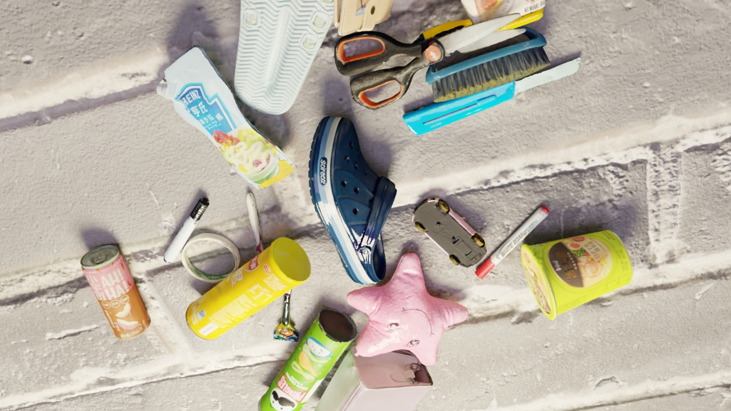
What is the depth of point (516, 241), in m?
0.761
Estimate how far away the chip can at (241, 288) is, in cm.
77.4
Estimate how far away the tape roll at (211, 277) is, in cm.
79.6
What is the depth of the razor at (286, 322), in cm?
84.2
